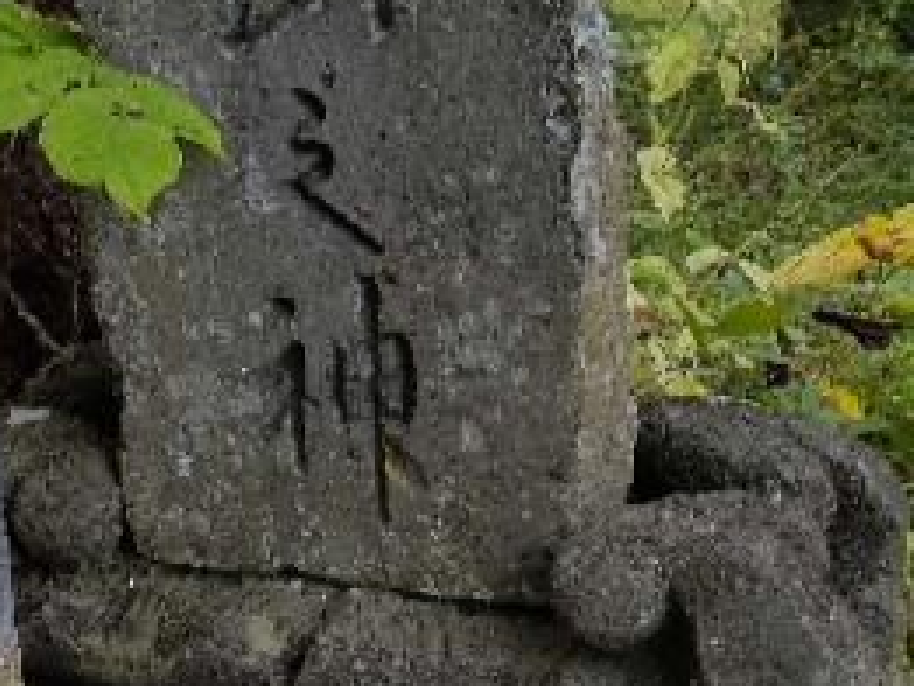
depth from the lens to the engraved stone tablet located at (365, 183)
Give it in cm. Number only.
141.5
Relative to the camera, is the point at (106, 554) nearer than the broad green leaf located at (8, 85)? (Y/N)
N
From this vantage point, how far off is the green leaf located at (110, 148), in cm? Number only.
127.7
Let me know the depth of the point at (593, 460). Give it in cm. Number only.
143.1
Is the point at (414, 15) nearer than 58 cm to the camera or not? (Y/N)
N
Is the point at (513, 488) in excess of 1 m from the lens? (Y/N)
Y
